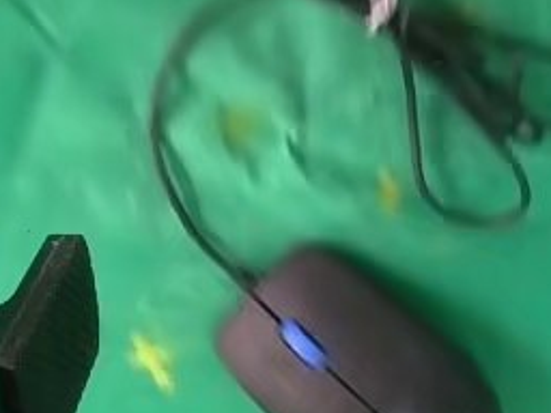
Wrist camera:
[INFO] distance camera to the black mouse located at [358, 368]: 328 millimetres
[INFO] depth reading for the surface at [1, 399]: 114 millimetres
[INFO] the surface at [371, 233] depth (from camera): 330 millimetres
[INFO] viewer distance to the surface at [323, 379]: 328 millimetres
